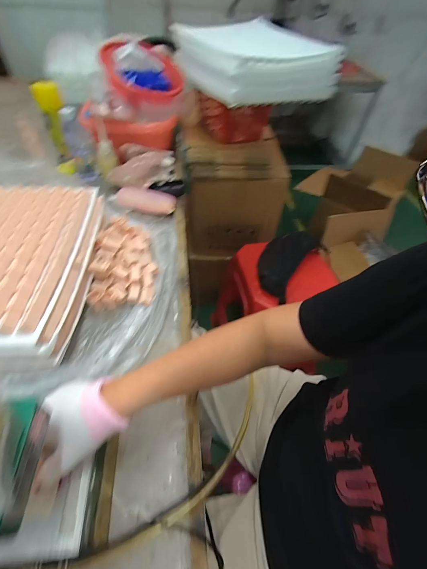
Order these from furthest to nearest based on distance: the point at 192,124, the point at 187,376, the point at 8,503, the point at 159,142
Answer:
the point at 192,124 → the point at 159,142 → the point at 187,376 → the point at 8,503

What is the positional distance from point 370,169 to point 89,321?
1.745m

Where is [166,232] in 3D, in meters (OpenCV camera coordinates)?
(-0.107, -0.119, 0.616)

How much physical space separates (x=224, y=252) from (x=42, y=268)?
28.34 inches

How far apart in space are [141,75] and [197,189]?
0.325 metres

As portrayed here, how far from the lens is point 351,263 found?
122.8 cm

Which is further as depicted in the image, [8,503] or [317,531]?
[317,531]

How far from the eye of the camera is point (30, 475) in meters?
0.202

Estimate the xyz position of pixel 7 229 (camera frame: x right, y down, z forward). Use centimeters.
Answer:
(-38.1, -10.1, 49.1)

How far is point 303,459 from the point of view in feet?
1.389

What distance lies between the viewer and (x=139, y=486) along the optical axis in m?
0.340

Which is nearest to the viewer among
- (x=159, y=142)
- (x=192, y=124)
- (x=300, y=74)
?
(x=300, y=74)

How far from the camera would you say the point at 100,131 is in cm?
75.8

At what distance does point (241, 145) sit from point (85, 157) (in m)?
0.464

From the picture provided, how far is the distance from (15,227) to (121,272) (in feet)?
0.681

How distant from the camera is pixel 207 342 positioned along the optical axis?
0.353 metres

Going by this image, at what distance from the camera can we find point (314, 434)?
1.453 ft

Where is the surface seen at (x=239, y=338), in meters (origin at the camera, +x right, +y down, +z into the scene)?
(0.035, 0.074, 0.355)

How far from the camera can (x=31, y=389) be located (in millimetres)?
369

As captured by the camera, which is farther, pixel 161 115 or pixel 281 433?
pixel 161 115

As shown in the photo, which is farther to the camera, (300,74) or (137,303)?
(300,74)

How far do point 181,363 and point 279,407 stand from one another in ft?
0.837

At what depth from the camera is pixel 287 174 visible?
0.859 metres
